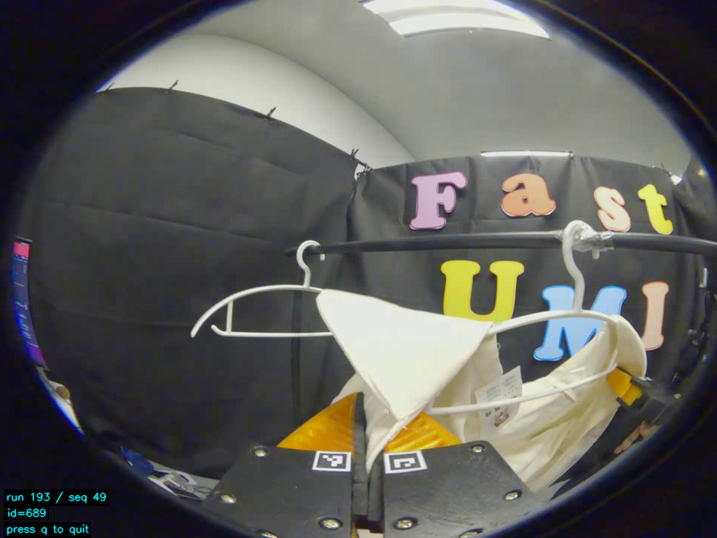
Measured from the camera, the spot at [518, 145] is 68.1 inches away.
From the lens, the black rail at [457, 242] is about 11.7 inches away.
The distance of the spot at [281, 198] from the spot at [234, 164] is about 12.0 inches.
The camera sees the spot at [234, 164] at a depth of 34.9 inches.
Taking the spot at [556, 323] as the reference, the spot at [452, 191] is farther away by 18.0 inches.
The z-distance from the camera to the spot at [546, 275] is 25.4 inches.
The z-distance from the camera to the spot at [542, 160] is 28.7 inches.
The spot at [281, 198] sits 41.7 inches from the camera.
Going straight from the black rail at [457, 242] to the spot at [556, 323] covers 23.5 inches.
